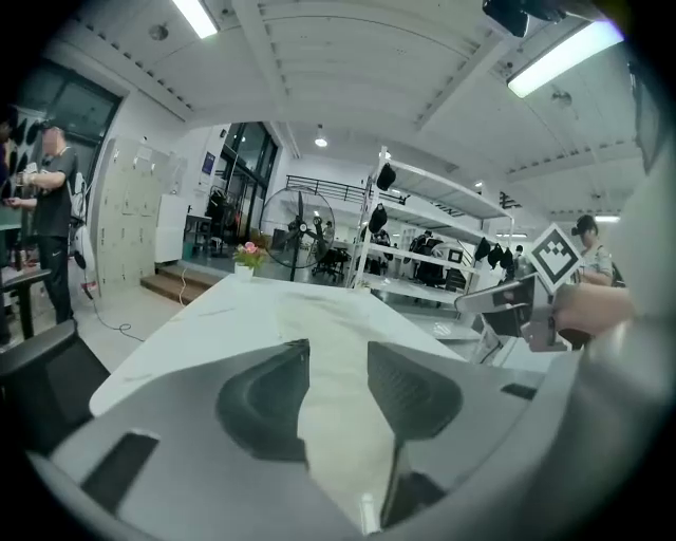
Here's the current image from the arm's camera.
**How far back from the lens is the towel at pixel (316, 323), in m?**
0.42 m

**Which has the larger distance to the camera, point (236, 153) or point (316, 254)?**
Point (236, 153)

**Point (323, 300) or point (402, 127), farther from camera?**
Point (402, 127)

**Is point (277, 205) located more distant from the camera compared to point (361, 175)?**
No

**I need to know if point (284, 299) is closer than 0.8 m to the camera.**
Yes

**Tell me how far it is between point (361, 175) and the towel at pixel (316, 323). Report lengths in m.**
7.67 m

